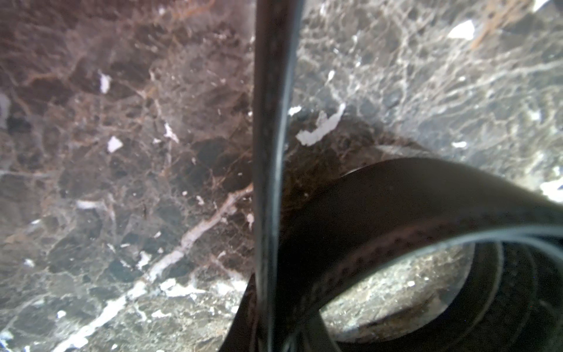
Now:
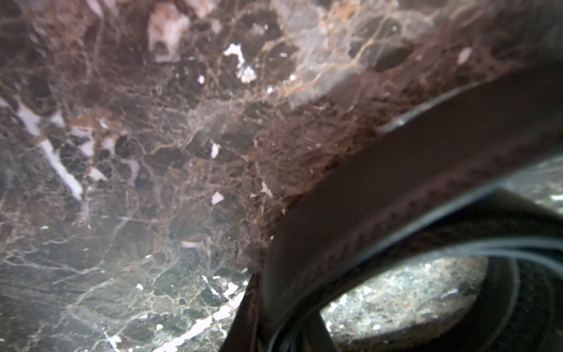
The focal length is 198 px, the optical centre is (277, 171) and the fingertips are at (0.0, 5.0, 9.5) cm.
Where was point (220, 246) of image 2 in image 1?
[125, 205]
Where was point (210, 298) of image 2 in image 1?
[120, 272]
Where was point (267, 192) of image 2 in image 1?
[172, 137]
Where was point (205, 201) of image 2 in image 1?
[100, 148]
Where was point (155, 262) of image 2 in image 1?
[46, 229]
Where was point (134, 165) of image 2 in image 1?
[3, 99]
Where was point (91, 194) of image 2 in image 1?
out of view
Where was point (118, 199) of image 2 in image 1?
out of view
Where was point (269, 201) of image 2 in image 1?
[175, 148]
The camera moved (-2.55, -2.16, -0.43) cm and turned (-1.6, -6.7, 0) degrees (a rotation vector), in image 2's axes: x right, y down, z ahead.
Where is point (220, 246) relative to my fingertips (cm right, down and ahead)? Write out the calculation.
Match in image 1: (125, 205)
Lens distortion: small
Without the rotation = (125, 205) rotated by (1.6, 6.7, 0) degrees = (159, 197)
Disparity in x = 159 − 220 = -61 px
Pixels from centre = 159 − 277 = -118 px
Depth = (focal length × move right − pixels from centre × move ahead) ÷ disparity = (198 × (-2.55) − (-118) × (-0.43)) ÷ (-61) = (-504.9 − 50.74) ÷ (-61) = -555.64 ÷ (-61) = 9.1 cm
Right of the camera ≈ -2.6 cm
Down from the camera ≈ 3.2 cm
Offset = (right, down, depth) − fingertips = (-2.6, 3.2, 9.1) − (0.0, 5.0, 9.5) = (-2.6, -1.8, -0.4) cm
If I closed now, would that point be between the fingertips? no
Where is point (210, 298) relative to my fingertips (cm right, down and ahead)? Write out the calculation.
Match in image 1: (120, 272)
Lens distortion: small
Without the rotation = (120, 272) rotated by (1.6, 6.7, 0) degrees = (156, 258)
Disparity in x = 156 − 210 = -54 px
Pixels from centre = 156 − 277 = -121 px
Depth = (focal length × move right − pixels from centre × move ahead) ÷ disparity = (198 × (-2.55) − (-121) × (-0.43)) ÷ (-54) = (-504.9 − 52.03) ÷ (-54) = -556.93 ÷ (-54) = 10.3 cm
Right of the camera ≈ -3.5 cm
Down from the camera ≈ 6.2 cm
Offset = (right, down, depth) − fingertips = (-3.5, 6.2, 10.3) − (0.0, 5.0, 9.5) = (-3.5, 1.2, 0.8) cm
If I closed now, would that point be between the fingertips? maybe
